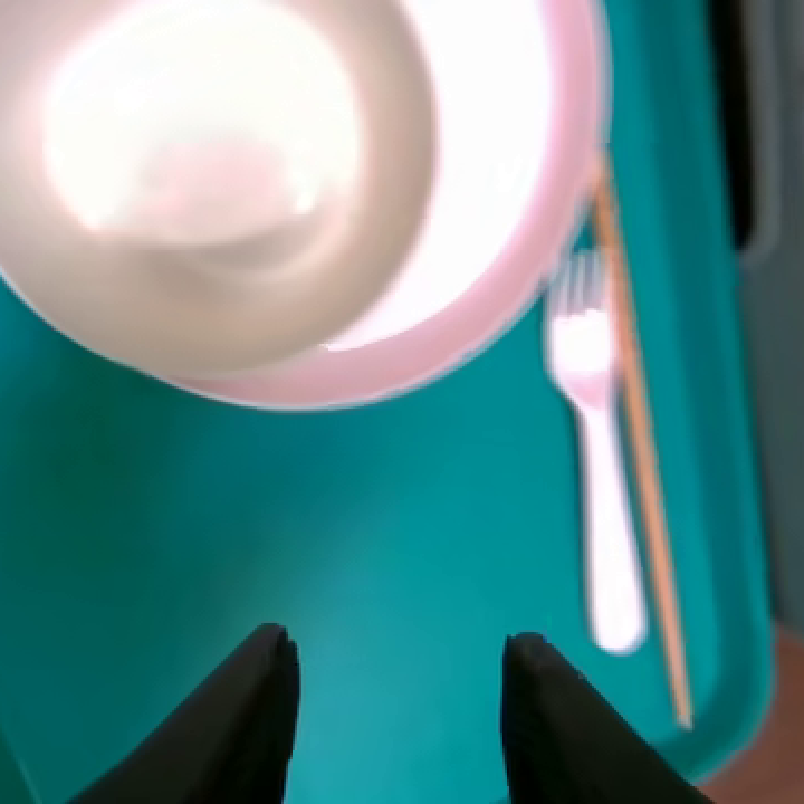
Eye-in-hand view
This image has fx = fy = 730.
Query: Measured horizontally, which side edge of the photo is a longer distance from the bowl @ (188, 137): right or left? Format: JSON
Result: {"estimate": "right"}
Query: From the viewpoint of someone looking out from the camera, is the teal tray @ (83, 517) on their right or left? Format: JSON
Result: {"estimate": "left"}
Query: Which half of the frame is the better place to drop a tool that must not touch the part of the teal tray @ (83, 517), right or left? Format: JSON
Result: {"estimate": "right"}
